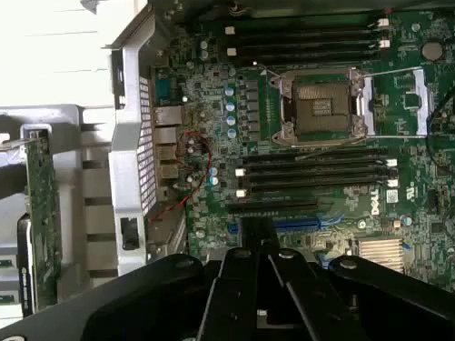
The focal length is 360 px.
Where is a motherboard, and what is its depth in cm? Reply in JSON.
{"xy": [291, 119], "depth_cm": 35.9}
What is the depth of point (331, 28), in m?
0.353
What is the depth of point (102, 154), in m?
0.378
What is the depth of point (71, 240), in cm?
37.9
